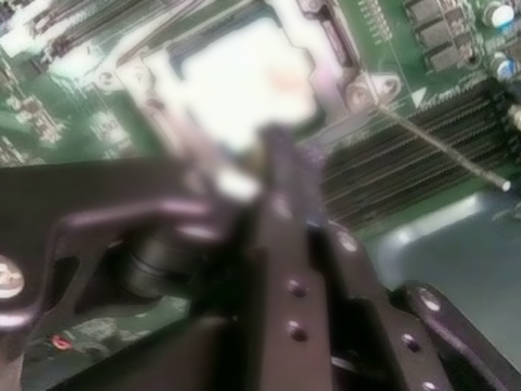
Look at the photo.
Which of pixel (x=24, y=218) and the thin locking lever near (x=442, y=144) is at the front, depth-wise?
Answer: pixel (x=24, y=218)
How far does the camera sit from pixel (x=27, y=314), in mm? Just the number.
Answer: 68
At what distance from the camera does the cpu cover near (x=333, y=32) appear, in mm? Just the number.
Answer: 216
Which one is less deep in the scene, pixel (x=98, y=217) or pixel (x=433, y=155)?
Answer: pixel (x=98, y=217)
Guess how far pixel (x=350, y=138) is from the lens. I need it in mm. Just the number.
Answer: 242
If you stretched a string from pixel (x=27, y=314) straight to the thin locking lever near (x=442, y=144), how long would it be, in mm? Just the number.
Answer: 205
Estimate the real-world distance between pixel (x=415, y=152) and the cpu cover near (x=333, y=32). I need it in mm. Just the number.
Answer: 62
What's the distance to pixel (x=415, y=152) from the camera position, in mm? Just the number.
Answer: 244
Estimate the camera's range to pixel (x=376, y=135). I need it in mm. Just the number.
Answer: 241
